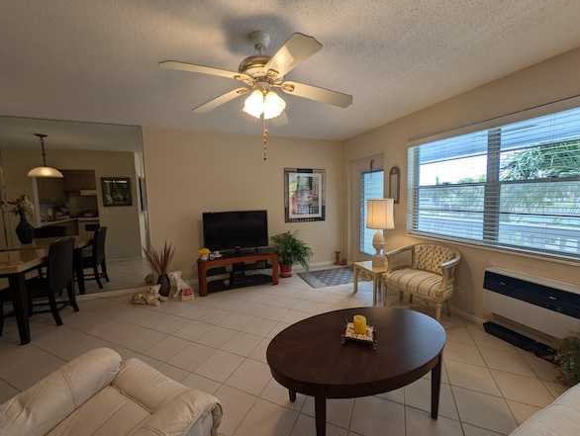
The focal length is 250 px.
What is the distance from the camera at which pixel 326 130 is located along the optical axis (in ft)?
13.0

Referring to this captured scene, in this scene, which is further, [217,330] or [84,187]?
[84,187]

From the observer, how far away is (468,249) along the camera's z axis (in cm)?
270

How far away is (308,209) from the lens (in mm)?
4674

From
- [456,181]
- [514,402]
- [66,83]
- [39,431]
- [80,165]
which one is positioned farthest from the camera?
[80,165]

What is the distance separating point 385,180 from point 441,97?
1316 millimetres

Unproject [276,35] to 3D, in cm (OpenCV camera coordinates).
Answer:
(-9, -120, 164)

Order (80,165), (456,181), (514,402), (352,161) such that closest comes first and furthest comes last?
(514,402)
(456,181)
(80,165)
(352,161)

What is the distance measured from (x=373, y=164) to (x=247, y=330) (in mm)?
3145

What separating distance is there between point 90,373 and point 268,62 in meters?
1.85

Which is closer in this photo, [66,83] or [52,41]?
[52,41]

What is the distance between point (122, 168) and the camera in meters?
3.92

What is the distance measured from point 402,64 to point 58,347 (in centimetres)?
398

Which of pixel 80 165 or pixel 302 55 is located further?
pixel 80 165

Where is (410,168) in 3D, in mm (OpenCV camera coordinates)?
(1612, -664, 3341)

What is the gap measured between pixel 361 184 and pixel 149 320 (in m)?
3.81

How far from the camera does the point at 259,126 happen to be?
3.68 metres

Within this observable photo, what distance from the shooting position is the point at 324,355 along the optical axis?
142 centimetres

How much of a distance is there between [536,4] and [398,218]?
2.52 meters

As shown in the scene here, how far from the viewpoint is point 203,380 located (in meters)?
1.93

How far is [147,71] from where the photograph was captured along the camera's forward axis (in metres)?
2.07

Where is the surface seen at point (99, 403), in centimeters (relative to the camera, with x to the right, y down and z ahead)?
(-87, 85, 118)

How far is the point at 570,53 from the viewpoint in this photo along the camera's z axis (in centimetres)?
186
